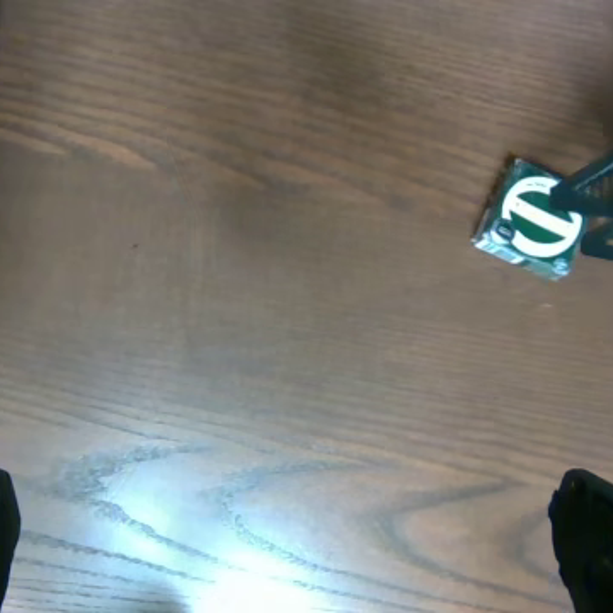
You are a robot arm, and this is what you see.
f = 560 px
The small green Zam-Buk box has a width of 0.063 m.
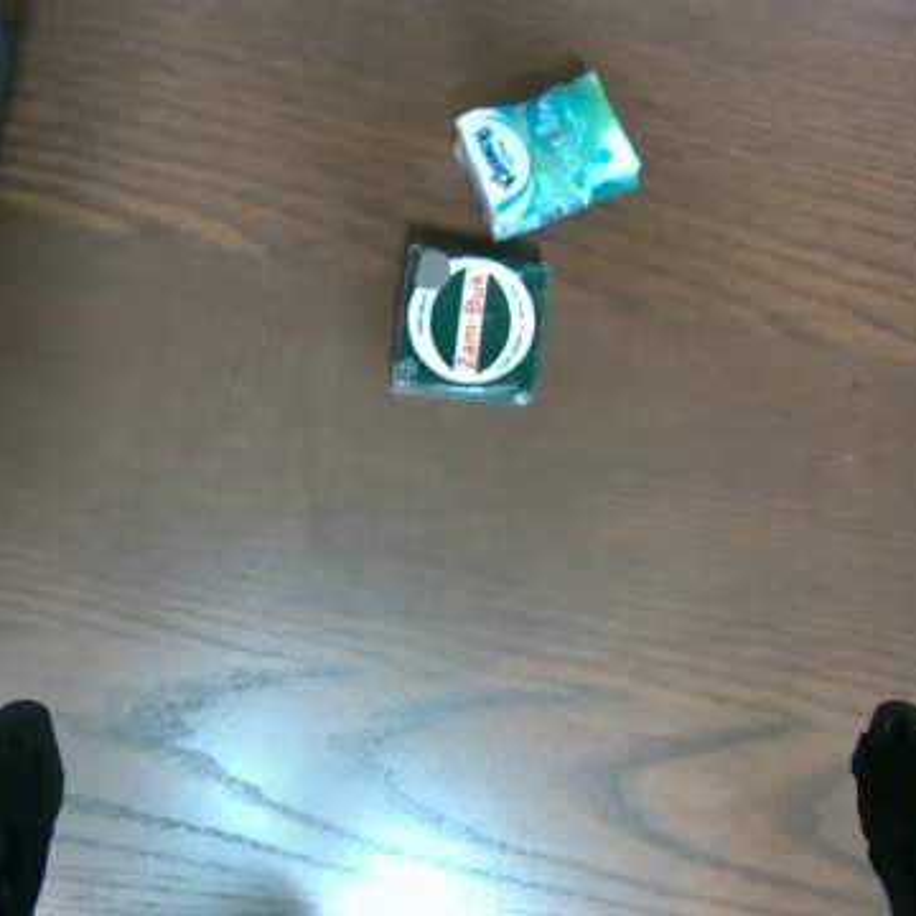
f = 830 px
The small green box has a width of 0.061 m.
